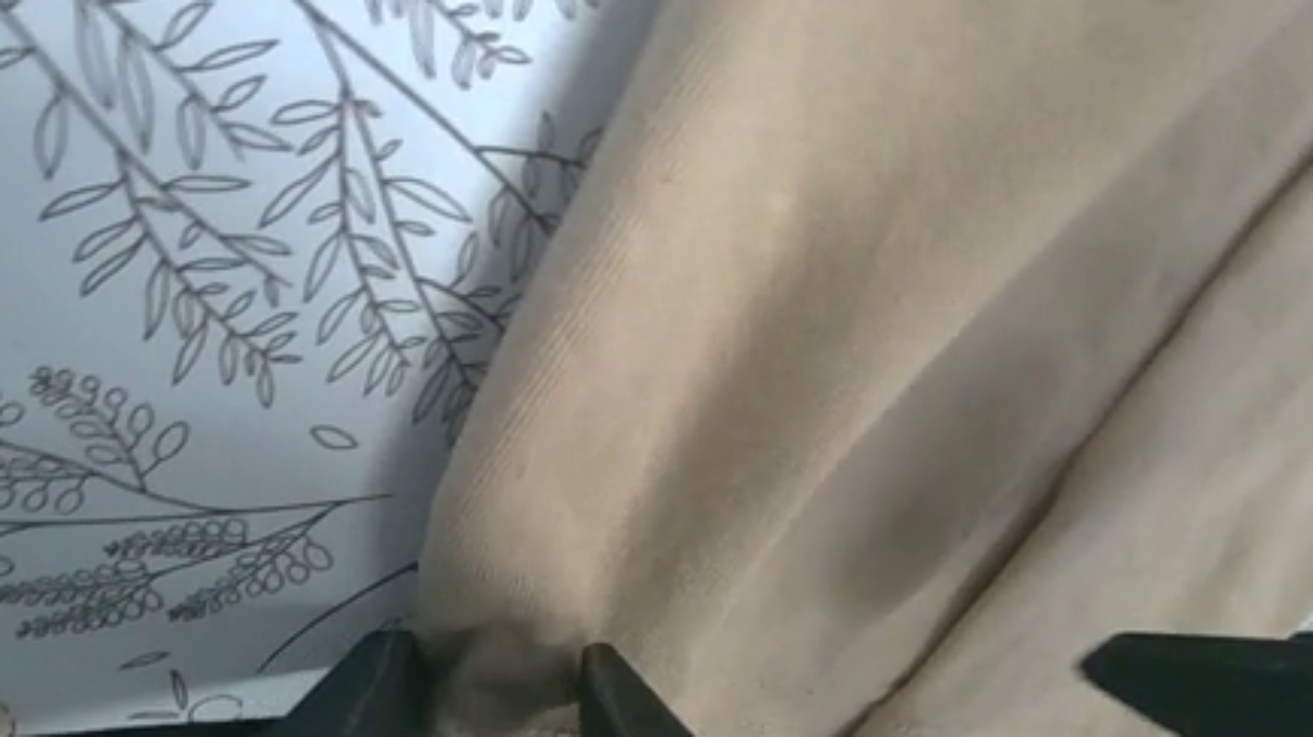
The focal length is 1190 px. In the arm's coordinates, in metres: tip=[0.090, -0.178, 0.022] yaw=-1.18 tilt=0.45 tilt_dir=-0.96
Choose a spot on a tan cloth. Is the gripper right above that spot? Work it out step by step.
Tan cloth: at (1011, 301)
Where the gripper would land: (486, 661)
Offset right in the picture ~ 0.075 m
Offset up in the picture ~ 0.032 m
Picture right, in the arm's axes = (cos(yaw), sin(yaw)) = (cos(-1.18), sin(-1.18)) = (0.381, -0.925)
Picture up, in the arm's axes = (-sin(yaw), cos(yaw)) = (0.925, 0.381)
Move = offset right * picture right + offset up * picture up = 0.075 * (0.381, -0.925) + 0.032 * (0.925, 0.381) = (0.058, -0.057) m
New position = tip + move = (0.090, -0.178) + (0.058, -0.057) = (0.148, -0.235) m
Length of the move = sqrt(0.058**2 + (-0.057)**2) = 0.081 m
Lined up (within 0.02 m)? 0.081 >= 0.02, so no
